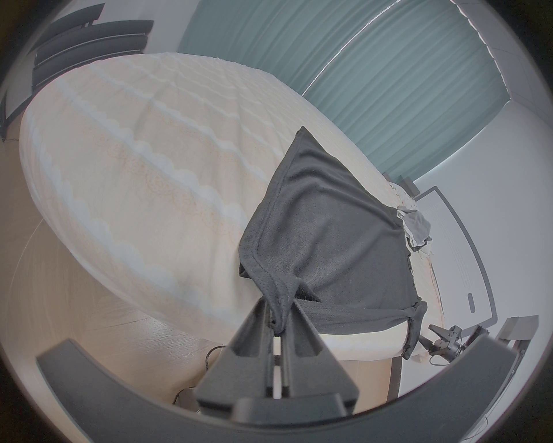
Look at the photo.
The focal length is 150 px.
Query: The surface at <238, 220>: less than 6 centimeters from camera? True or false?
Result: false
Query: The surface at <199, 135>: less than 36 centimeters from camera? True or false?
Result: true
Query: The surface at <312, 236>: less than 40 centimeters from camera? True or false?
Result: true
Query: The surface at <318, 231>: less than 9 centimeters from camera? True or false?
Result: false
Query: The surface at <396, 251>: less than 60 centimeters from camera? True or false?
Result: true
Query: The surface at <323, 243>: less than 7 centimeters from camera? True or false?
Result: false
